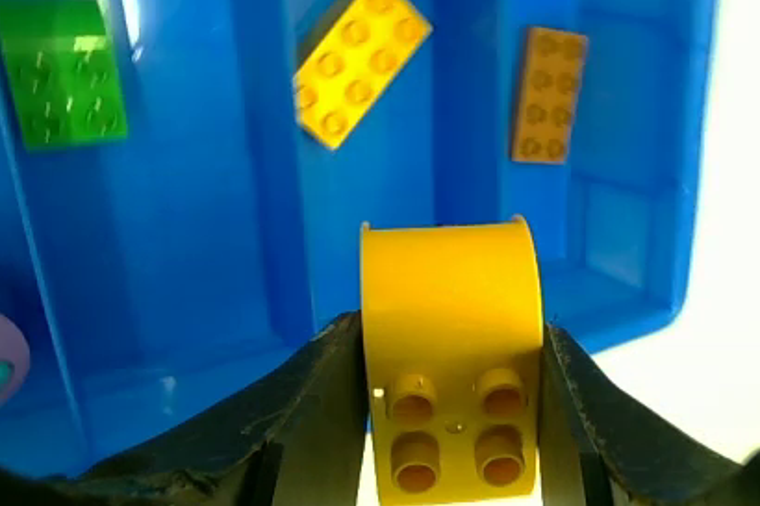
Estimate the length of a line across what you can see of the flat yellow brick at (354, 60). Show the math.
Real size: about 3.2 cm
Edges: (322, 35), (388, 86)
Size in the image = sqrt((388 - 322)^2 + (86 - 35)^2) = 83 px
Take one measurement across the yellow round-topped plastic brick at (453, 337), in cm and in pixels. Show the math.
Real size: about 5.2 cm
Edges: (448, 226), (462, 500)
Size in the image = sqrt((462 - 448)^2 + (500 - 226)^2) = 274 px
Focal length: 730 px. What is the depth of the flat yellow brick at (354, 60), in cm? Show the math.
Distance from the camera = focal length * real size / size in the image = 730 * 3.2 / 83 = 28.1 cm
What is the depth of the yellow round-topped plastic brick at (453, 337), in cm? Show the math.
Distance from the camera = focal length * real size / size in the image = 730 * 5.2 / 274 = 13.9 cm
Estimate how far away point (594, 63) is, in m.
0.349
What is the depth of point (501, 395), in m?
0.133
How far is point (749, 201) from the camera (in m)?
0.486
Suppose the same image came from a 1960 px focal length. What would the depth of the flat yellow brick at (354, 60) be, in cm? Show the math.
Distance from the camera = focal length * real size / size in the image = 1960 * 3.2 / 83 = 75.6 cm
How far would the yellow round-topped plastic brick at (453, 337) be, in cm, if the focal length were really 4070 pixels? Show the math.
Distance from the camera = focal length * real size / size in the image = 4070 * 5.2 / 274 = 77.2 cm
